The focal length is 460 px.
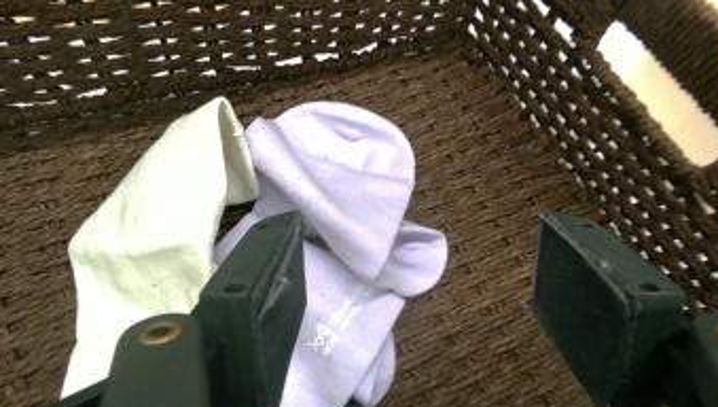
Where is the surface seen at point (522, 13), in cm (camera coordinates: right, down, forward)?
(9.5, -11.0, 26.4)

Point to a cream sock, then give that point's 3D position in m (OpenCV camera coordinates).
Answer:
(151,249), at (-0.079, 0.018, 0.178)

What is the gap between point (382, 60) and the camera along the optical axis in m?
0.30

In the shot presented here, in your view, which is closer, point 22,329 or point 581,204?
point 22,329

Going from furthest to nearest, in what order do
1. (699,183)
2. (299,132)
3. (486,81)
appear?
(486,81) → (299,132) → (699,183)

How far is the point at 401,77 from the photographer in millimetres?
291

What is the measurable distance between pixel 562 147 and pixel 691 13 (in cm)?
10.2

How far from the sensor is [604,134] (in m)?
0.24

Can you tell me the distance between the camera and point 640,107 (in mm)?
220

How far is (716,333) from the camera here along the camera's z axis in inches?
2.43

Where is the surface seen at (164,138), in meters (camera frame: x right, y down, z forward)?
(-0.080, -0.027, 0.193)

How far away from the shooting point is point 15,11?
18.9 centimetres

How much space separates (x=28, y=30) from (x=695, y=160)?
1.019ft

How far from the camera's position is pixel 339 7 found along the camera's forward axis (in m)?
0.26

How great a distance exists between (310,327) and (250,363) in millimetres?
124

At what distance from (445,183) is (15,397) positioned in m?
0.22

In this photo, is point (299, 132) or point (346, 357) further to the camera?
point (299, 132)

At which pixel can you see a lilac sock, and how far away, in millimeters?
[352,227], 193 millimeters

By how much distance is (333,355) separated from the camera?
19.0cm
